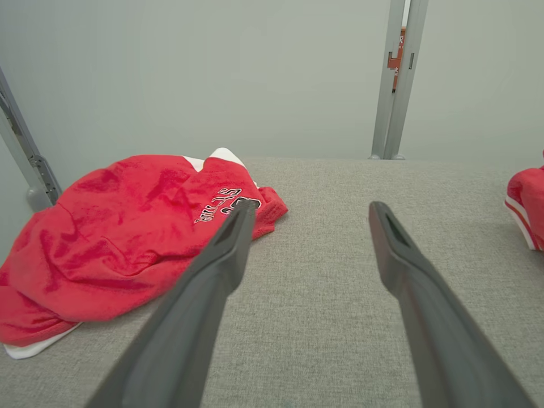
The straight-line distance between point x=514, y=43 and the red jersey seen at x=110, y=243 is 33 inches.
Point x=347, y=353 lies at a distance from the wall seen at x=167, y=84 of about 28 inches.
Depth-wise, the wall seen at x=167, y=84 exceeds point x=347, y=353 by 20 inches.
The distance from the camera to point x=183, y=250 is 9 inches.
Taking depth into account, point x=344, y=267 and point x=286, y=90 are 21 inches apart.
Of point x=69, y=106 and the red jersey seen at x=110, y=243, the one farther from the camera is point x=69, y=106.
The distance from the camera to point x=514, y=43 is 21 inches.
